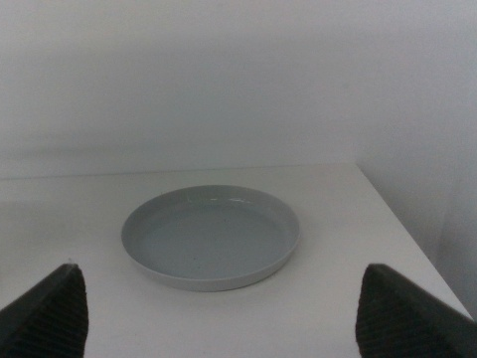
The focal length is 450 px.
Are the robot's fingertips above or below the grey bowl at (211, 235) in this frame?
below
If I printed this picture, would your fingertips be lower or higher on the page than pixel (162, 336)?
higher
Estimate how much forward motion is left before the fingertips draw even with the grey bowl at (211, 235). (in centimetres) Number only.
33.7
